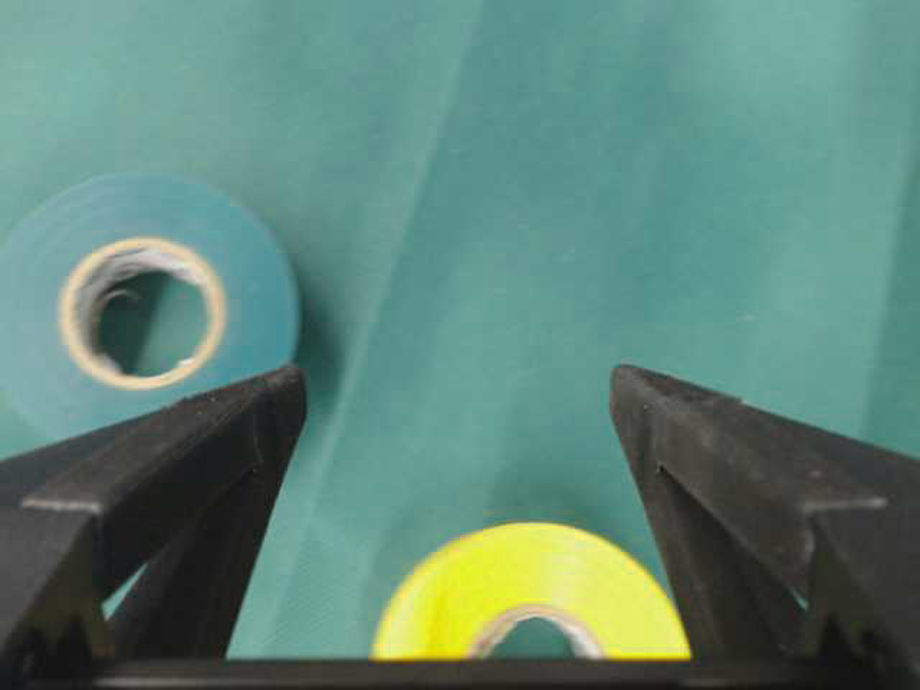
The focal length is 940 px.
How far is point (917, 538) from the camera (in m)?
0.080
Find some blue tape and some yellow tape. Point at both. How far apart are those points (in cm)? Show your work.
Blue tape: pixel (65, 401), depth ≈ 21.2 cm
Yellow tape: pixel (493, 578), depth ≈ 21.7 cm
Difference across the image ≈ 10.6 cm
Depth difference = 21.7 - 21.2 = 0.5 cm
Total distance = √(difference across the image² + depth difference²) = √(10.6² + 0.5²) = 10.6 cm
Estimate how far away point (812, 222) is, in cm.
26.8
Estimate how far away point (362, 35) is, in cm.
26.2
